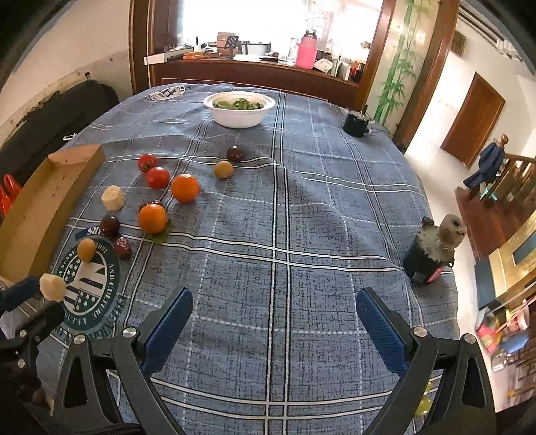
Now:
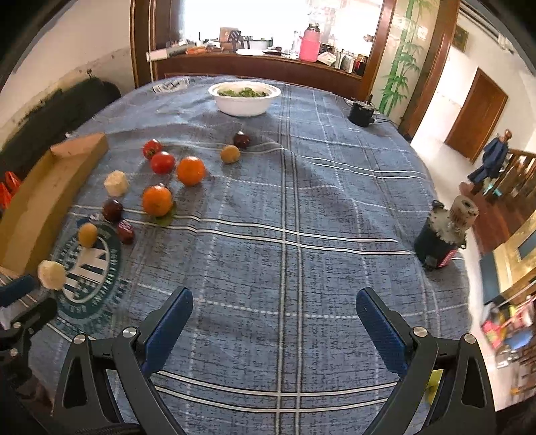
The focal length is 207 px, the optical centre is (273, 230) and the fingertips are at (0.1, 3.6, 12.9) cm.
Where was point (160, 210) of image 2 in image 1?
[155, 227]
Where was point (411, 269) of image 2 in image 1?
[398, 285]
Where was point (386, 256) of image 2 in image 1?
[374, 273]
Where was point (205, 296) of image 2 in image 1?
[199, 312]
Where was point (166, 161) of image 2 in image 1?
[161, 176]
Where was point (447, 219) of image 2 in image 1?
[436, 236]
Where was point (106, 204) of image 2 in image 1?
[104, 220]
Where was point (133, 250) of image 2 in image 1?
[130, 266]
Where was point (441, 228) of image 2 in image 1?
[429, 246]
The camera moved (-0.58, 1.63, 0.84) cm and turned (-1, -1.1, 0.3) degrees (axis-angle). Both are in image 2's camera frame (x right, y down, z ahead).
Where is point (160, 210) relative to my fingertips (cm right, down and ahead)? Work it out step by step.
Same point in image 1: (155, 227)
Lens distortion: too large to triangulate
Depth ≈ 19.5 cm
Right of the camera ≈ -12.0 cm
Down from the camera ≈ -2.1 cm
Offset = (right, down, depth) - fingertips = (-12.0, -2.1, 19.5) - (0.1, 3.6, 12.9) = (-12.1, -5.7, 6.6) cm
Would closing now pinch that exact spot? no
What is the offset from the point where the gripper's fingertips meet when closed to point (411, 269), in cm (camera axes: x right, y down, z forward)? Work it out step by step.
Same point in image 1: (398, 285)
Lens distortion: too large to triangulate
Depth ≈ 19.1 cm
Right of the camera ≈ 15.5 cm
Down from the camera ≈ 4.4 cm
Offset = (right, down, depth) - fingertips = (15.5, 4.4, 19.1) - (0.1, 3.6, 12.9) = (15.4, 0.8, 6.2) cm
Would closing now pinch that exact spot? no
